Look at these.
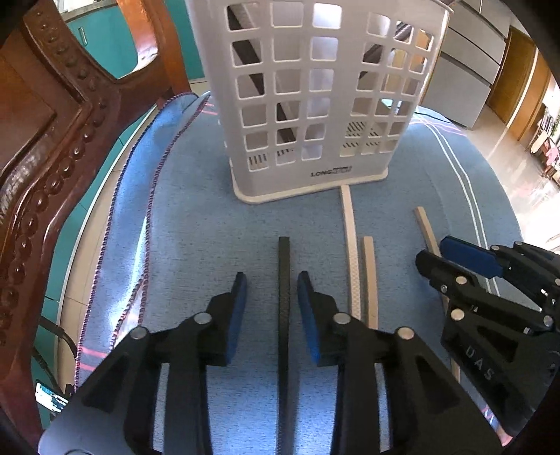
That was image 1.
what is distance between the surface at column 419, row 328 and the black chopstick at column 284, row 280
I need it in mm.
That's roughly 100 mm.

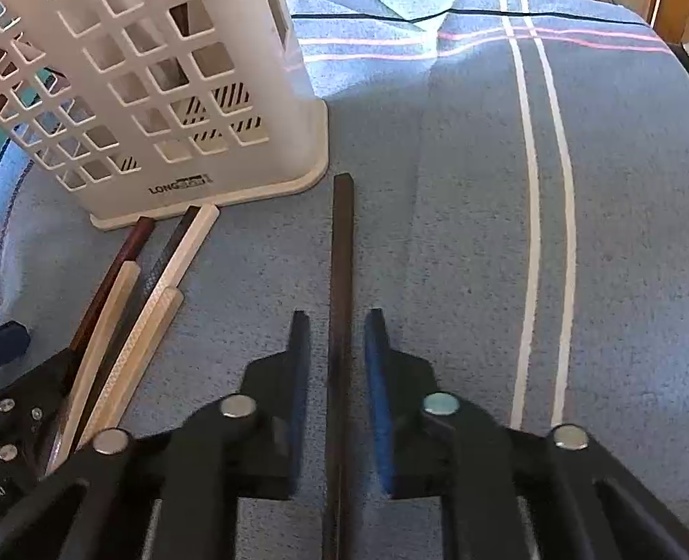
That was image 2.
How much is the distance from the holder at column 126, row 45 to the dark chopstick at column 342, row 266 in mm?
Roughly 109 mm in a straight line.

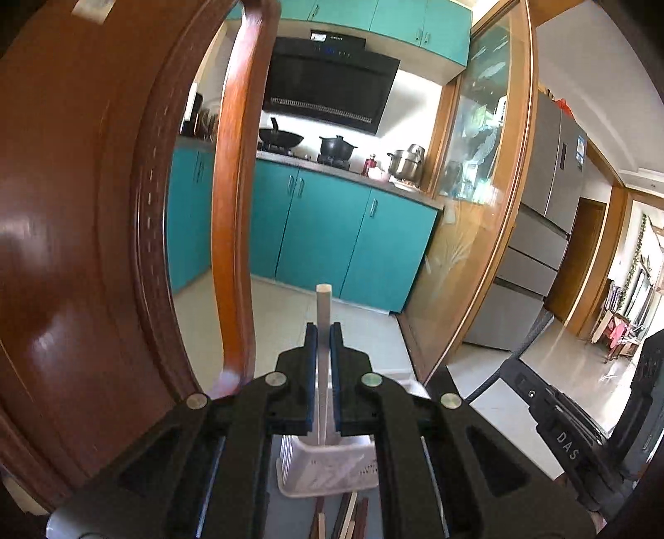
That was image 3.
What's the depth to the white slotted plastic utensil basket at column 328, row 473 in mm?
That's 191 mm.

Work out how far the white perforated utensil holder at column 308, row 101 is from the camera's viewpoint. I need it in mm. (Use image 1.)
The camera is 98 mm from the white perforated utensil holder at column 308, row 101.

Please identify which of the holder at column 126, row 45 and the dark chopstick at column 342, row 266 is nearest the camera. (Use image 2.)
The holder is closest.

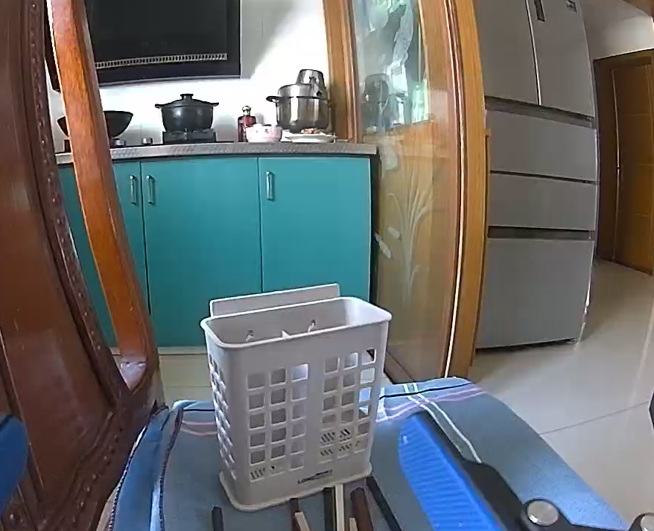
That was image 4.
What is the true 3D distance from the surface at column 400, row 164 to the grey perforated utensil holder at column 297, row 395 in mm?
They're about 1293 mm apart.

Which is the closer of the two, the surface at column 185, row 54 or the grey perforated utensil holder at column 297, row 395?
Closer: the grey perforated utensil holder at column 297, row 395

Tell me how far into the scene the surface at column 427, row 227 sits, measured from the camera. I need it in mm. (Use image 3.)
1411 mm or so.

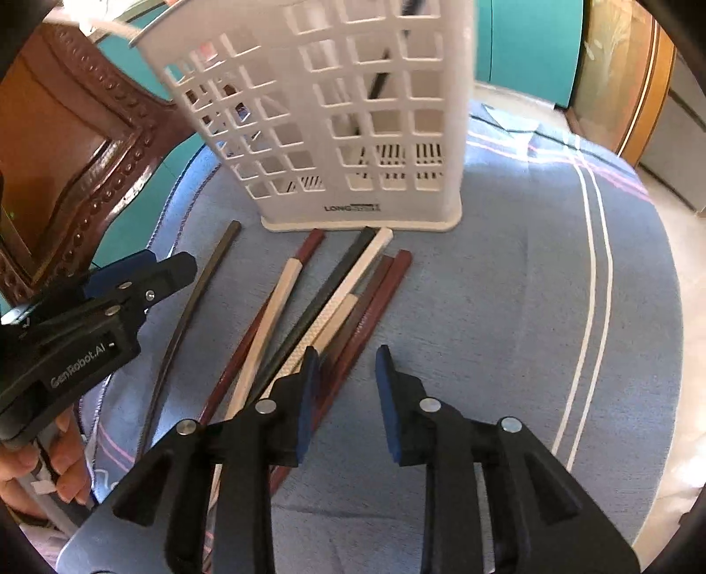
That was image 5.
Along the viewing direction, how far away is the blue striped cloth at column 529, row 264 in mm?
It's roughly 127 mm from the lens.

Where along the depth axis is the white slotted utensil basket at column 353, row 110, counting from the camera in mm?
95 mm or so.

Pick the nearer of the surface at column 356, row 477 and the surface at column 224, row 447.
The surface at column 224, row 447 is in front.

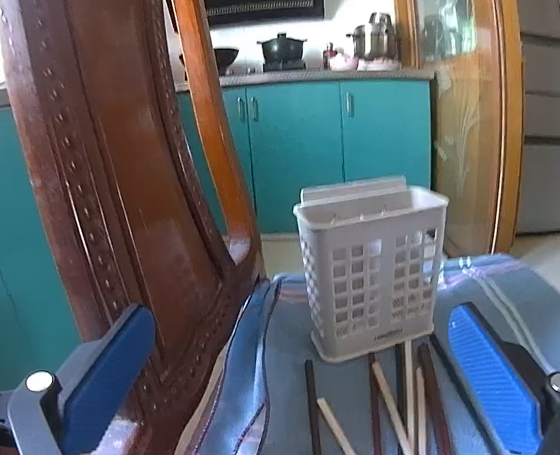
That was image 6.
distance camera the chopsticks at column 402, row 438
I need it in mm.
244 mm from the camera.

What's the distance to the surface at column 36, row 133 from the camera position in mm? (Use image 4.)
261 mm or so.

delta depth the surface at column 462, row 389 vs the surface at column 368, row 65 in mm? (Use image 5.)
It's 39 mm deeper.

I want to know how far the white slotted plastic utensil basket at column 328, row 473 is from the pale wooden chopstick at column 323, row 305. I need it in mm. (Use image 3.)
About 193 mm, straight-line.

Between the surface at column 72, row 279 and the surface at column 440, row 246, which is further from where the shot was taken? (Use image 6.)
The surface at column 440, row 246 is deeper.

